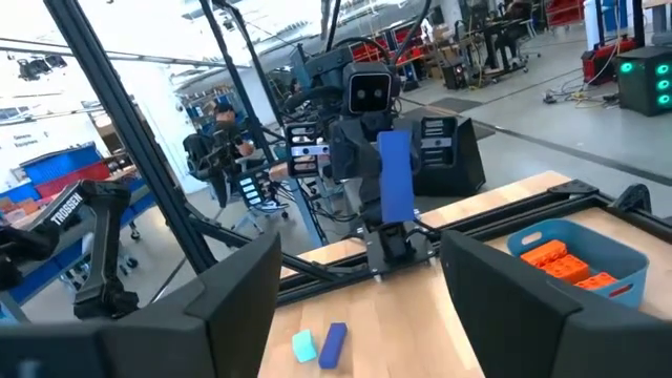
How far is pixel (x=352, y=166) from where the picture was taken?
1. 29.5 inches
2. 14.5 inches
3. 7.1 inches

2.

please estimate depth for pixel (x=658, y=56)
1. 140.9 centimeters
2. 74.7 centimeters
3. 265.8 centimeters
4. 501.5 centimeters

3.

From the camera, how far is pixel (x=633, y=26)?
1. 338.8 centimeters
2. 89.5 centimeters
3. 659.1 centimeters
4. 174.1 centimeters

1.

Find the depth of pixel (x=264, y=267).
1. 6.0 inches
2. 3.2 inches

2.

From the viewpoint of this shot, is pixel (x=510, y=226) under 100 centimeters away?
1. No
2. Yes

2.

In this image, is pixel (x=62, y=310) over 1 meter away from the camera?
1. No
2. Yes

2.

